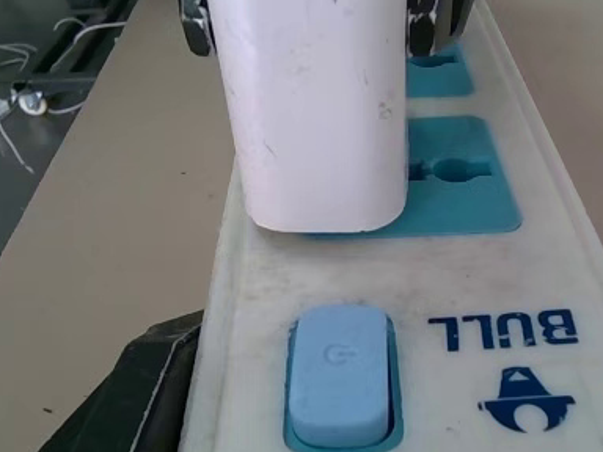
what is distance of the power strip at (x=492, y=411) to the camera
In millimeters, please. 65 millimeters, roughly.
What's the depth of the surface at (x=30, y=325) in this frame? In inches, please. Depth: 5.2 inches.
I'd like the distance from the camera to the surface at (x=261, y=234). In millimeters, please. Somewhere near 88 millimeters.
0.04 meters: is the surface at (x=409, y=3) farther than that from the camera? yes
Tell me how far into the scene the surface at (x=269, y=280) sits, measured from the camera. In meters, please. 0.082 meters, roughly.
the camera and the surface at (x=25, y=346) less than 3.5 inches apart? no
